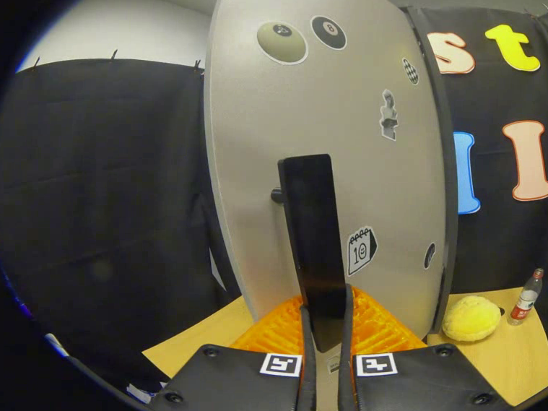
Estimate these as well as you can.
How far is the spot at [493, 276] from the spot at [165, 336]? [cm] Around 150.2 cm.
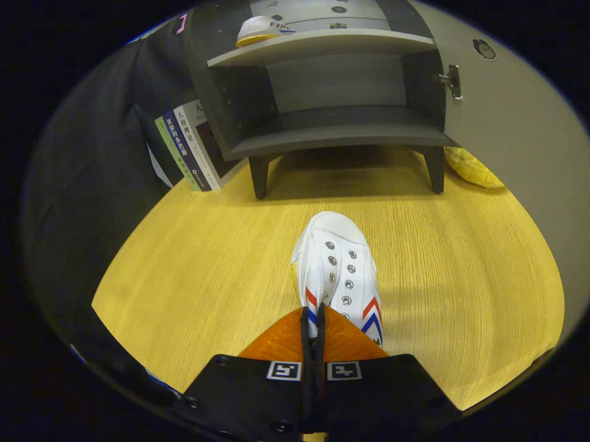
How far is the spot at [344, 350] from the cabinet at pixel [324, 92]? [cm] Around 54.8 cm.
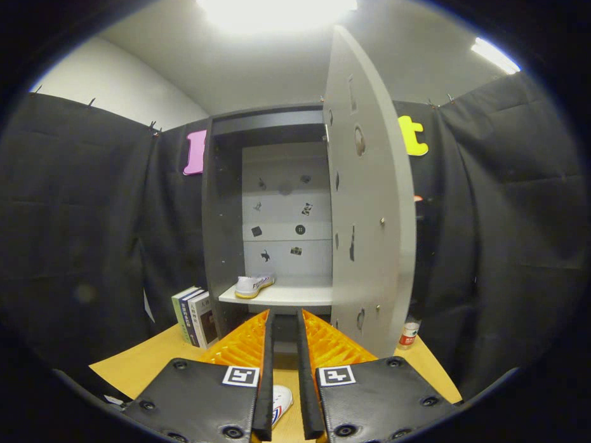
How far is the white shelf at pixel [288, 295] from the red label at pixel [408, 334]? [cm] Around 47.4 cm.
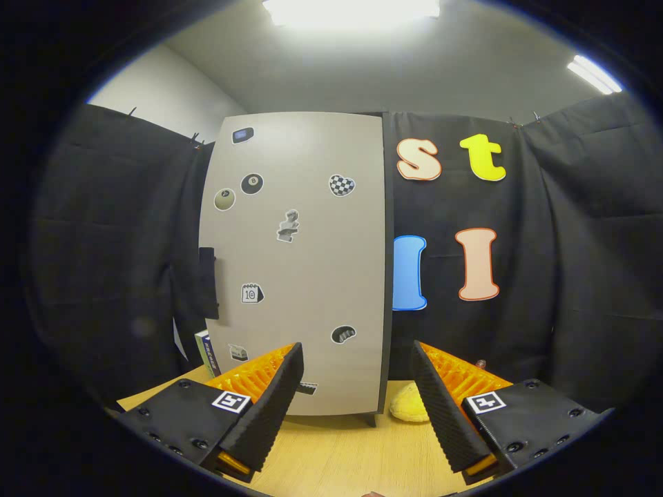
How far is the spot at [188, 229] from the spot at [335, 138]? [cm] Around 97.4 cm.
